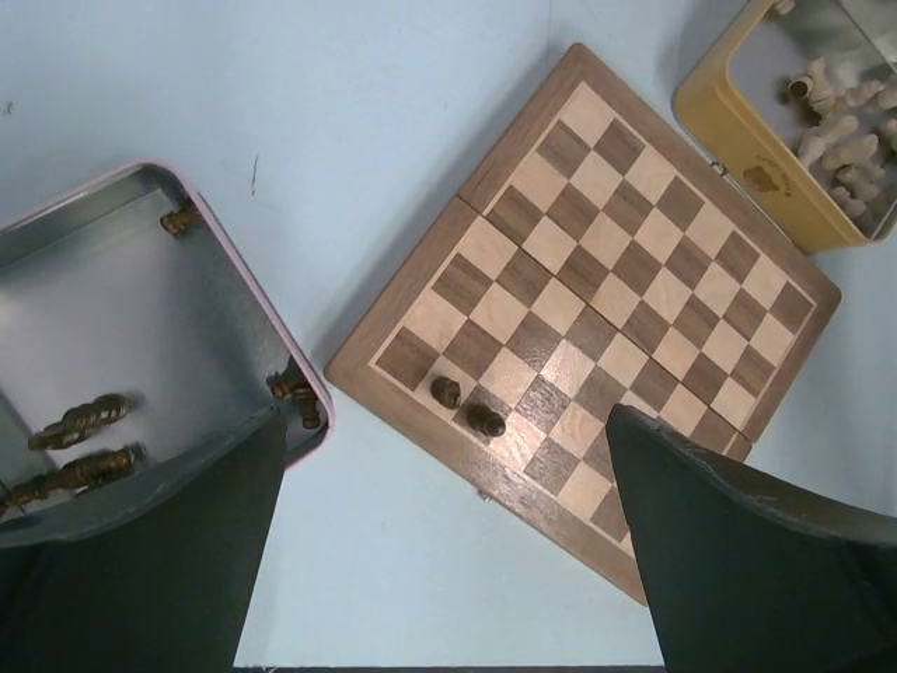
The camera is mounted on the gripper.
**Question:** Which is it in the photo: is the dark brown pawn at pixel 484,419 up or down from the board at pixel 596,274?
**Answer:** down

**Question:** State which side of the image the board at pixel 596,274 should be moved toward to align with the gripper.
**Answer:** left

**Question:** would moving the dark brown pawn at pixel 484,419 left put more distance between it and the gripper? Reply YES or NO.
**Answer:** NO.

